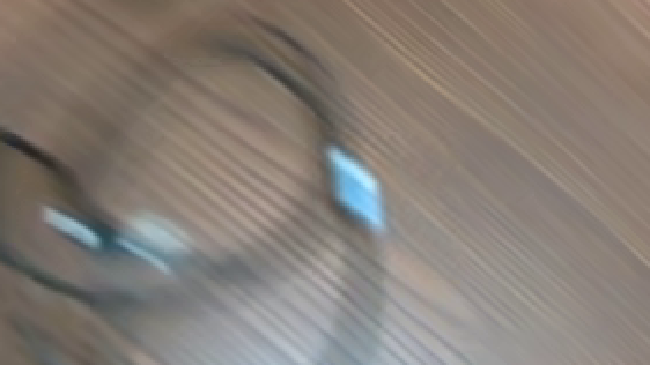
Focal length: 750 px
the spot at (410, 35) depth from viewpoint: 0.418 meters
the spot at (165, 149) depth (from camera): 0.360 meters
camera-to-spot at (98, 296) distance: 0.333 meters
viewer distance to the spot at (449, 220): 0.398 meters
the spot at (200, 84) observed depth: 0.374 meters
the spot at (262, 95) distance from viewpoint: 0.382 meters
the spot at (389, 345) camera distance: 0.370 meters
